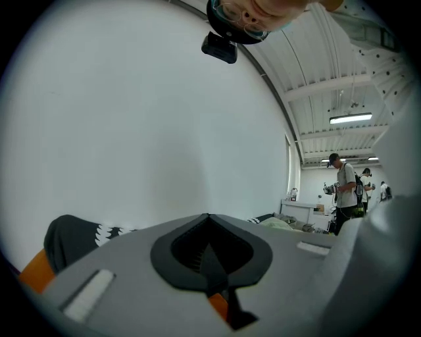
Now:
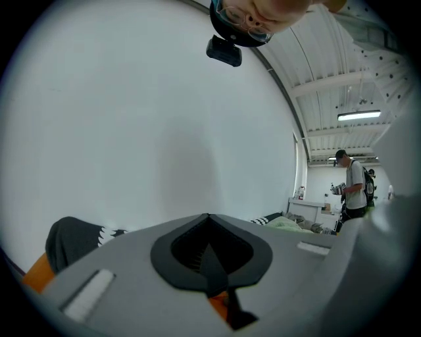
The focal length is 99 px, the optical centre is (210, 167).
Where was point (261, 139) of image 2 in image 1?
[252, 143]
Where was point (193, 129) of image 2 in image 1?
[184, 134]
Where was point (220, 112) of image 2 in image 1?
[211, 117]
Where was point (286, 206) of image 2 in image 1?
[279, 207]
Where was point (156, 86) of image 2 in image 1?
[151, 93]
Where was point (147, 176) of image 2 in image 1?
[140, 177]
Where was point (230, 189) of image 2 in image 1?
[220, 191]
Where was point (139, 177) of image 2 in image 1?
[134, 178]
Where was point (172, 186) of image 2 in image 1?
[164, 187]
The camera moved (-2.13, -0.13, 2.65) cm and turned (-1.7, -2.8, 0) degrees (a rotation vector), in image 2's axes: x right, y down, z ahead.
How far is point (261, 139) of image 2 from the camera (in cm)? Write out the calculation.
In image 1: (252, 143)
Lens distortion: small
Without the rotation = (252, 143) rotated by (1.7, 2.8, 0) degrees = (258, 139)
Parallax in x = 258 − 261 = -3 px, too small to triangulate
Depth by eye ≈ 69.1 cm
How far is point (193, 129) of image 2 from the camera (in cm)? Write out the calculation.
In image 1: (184, 134)
Lens distortion: small
Without the rotation = (184, 134) rotated by (1.7, 2.8, 0) degrees = (189, 131)
Parallax in x = 189 − 193 = -4 px, too small to triangulate
Depth by eye ≈ 36.9 cm
